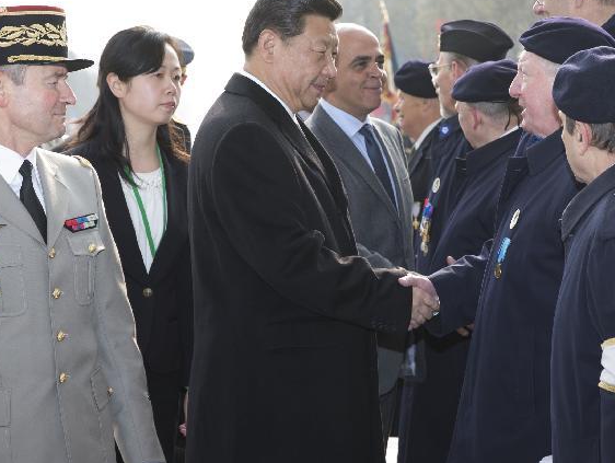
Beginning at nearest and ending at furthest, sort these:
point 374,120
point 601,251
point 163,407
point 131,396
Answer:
1. point 601,251
2. point 131,396
3. point 163,407
4. point 374,120

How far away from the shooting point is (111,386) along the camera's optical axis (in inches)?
154

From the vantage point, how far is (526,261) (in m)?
4.41

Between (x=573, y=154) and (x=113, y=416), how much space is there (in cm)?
143

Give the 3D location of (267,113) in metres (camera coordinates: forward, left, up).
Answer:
(4.12, 0.11, 0.34)

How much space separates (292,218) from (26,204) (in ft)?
2.36

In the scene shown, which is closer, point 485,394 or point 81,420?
point 81,420

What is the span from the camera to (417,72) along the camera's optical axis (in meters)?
8.56

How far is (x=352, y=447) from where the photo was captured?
4.07 m

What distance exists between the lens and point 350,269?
4036mm

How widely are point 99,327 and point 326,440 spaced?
2.33 ft

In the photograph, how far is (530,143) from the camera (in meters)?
4.98

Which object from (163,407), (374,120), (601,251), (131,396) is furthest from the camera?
(374,120)

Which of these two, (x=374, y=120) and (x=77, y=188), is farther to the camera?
(x=374, y=120)

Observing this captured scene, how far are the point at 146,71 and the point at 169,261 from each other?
0.69m

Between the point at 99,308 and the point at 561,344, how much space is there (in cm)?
125

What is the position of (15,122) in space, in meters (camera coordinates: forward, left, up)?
(3.78, 0.76, 0.28)

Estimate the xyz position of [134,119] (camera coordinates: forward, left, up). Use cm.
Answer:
(520, 62, 40)

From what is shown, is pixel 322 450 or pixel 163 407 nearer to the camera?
pixel 322 450

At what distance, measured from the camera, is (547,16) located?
4.78 m

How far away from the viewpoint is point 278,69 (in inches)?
165

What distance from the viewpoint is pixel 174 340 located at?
5037 millimetres

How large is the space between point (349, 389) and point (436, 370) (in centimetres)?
177
